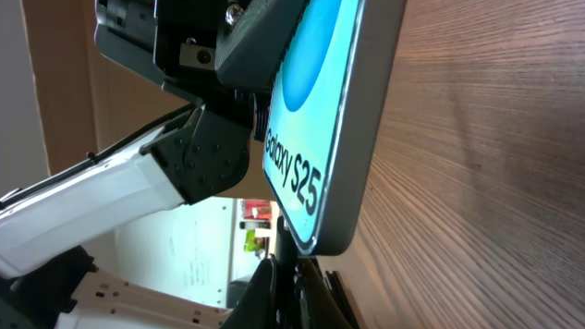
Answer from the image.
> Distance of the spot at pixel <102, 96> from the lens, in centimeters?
80.4cm.
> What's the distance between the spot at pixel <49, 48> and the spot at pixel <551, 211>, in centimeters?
103.3cm.
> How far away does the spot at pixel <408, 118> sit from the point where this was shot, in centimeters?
33.4cm.
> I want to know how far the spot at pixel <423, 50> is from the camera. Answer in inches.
12.4in.
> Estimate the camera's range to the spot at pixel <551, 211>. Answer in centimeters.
17.4cm.
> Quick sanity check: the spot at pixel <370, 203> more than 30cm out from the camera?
Yes.
